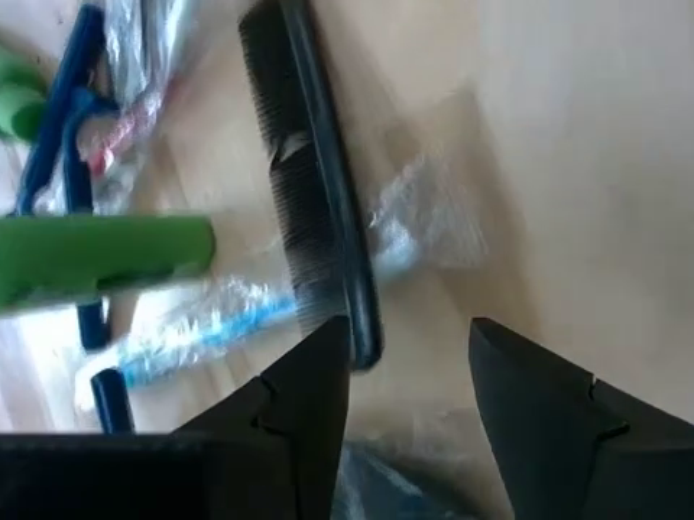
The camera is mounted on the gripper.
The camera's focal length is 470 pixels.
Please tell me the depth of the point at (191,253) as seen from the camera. 16.9 cm.
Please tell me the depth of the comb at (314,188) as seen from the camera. 14.3 cm.
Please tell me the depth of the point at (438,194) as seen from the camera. 13.6 cm.
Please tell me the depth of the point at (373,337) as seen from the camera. 13.4 cm.
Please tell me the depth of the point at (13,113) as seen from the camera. 20.1 cm.
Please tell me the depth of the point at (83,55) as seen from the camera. 19.7 cm.
